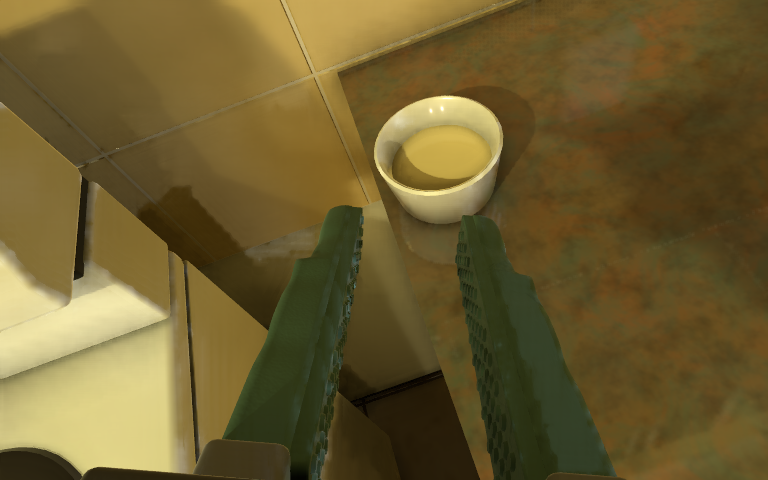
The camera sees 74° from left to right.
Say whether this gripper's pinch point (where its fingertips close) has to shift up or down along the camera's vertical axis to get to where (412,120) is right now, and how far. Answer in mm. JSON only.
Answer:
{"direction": "up", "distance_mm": 82}

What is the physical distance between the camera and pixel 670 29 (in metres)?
0.397

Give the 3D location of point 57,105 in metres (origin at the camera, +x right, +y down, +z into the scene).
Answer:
(-0.264, -0.109, 0.414)

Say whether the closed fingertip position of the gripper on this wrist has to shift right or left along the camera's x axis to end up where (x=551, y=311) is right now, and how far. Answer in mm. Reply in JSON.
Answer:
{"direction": "right", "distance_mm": 91}

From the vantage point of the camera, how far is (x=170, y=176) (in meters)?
0.506

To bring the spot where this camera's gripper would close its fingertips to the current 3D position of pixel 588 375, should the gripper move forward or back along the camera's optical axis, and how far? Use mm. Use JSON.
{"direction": "forward", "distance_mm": 114}

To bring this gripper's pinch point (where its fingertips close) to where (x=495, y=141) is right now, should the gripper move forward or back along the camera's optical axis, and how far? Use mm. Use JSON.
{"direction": "forward", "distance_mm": 161}

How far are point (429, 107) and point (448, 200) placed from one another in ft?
0.255

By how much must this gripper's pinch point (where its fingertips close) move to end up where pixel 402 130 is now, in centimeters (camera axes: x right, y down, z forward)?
(0.4, -7.5, 19.2)

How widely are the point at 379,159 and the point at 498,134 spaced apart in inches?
3.05

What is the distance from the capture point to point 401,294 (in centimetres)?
85.2

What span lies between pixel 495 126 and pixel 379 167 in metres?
0.079

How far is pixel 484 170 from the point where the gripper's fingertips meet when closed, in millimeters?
157

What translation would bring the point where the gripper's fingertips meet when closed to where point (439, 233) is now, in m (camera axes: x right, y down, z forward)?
(0.029, -0.002, 0.182)

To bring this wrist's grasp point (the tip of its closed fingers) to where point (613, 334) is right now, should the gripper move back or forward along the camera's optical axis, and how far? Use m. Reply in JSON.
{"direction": "forward", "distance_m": 0.122}

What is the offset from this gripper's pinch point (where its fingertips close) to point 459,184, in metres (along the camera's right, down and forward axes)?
(0.041, -0.035, 0.169)

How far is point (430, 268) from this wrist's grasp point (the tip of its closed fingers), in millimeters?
172

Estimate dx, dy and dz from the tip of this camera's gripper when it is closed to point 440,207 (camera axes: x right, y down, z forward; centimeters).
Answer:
(2.7, -1.9, 15.8)

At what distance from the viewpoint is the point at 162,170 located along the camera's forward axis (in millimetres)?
497

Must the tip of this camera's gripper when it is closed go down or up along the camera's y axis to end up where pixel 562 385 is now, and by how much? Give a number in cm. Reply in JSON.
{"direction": "down", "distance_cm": 2.8}
